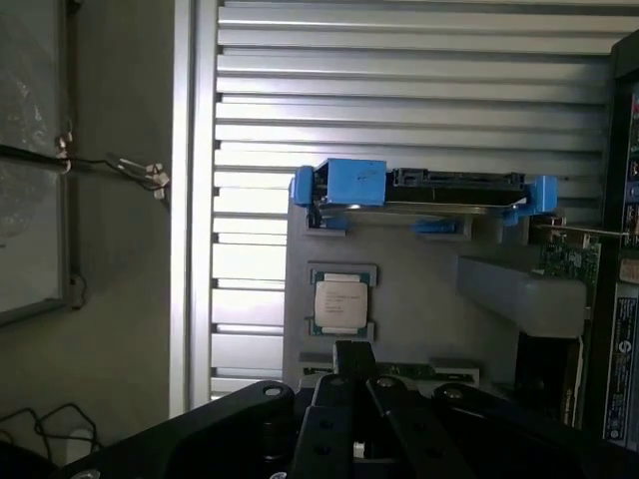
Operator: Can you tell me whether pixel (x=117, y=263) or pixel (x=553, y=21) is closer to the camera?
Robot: pixel (x=553, y=21)
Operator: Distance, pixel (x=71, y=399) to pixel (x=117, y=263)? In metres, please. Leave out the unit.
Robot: 0.459
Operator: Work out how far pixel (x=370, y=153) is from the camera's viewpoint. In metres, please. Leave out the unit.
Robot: 0.332
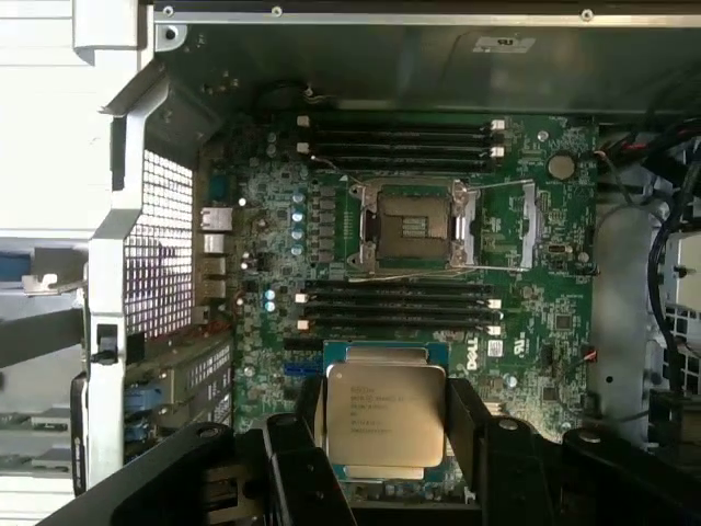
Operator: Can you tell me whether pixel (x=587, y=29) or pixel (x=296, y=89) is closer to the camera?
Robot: pixel (x=587, y=29)
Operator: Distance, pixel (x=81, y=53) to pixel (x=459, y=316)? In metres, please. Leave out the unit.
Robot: 0.295
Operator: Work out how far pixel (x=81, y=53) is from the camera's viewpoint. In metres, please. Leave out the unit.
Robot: 0.207
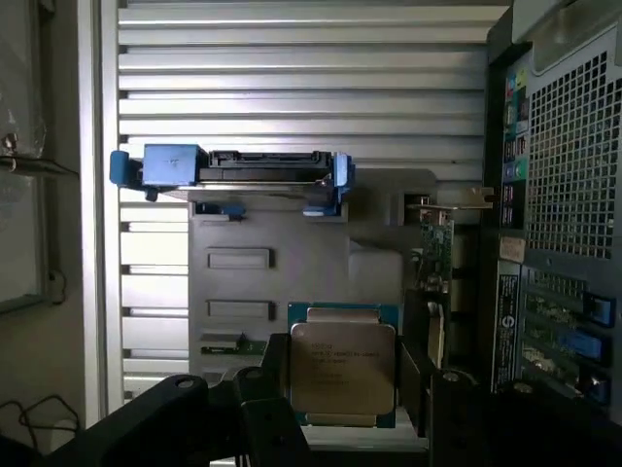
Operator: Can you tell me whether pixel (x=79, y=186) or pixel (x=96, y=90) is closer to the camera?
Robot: pixel (x=96, y=90)
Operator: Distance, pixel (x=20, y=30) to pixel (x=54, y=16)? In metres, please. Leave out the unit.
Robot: 0.128
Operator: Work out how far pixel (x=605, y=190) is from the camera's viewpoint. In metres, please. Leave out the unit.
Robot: 0.198
